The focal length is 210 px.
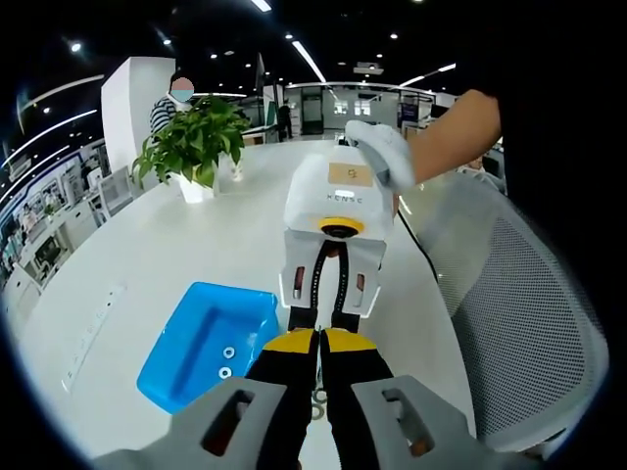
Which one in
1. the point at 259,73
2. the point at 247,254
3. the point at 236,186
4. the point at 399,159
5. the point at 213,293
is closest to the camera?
the point at 399,159

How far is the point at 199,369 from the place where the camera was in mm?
176

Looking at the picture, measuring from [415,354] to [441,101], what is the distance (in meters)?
6.78

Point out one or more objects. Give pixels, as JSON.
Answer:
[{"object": "mesh chair", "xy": [529, 313]}]

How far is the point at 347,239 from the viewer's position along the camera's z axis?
0.17 metres

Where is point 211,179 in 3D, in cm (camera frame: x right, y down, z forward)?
(-30.2, -15.9, 51.9)

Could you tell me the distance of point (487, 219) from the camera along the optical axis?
245 millimetres

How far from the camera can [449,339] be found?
200 millimetres

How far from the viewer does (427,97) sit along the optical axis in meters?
4.35

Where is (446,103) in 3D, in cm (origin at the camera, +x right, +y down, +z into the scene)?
(380.8, -390.4, 428.2)

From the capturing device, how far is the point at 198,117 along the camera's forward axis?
0.47 meters

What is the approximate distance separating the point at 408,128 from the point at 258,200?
5.30 meters

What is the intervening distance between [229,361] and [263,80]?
1977 mm

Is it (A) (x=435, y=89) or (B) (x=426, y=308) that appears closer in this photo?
(B) (x=426, y=308)

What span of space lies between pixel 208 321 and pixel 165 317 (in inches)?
3.39

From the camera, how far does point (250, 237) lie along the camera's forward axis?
415 mm

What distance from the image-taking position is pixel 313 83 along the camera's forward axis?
4.98 meters

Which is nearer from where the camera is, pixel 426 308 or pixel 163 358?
pixel 163 358
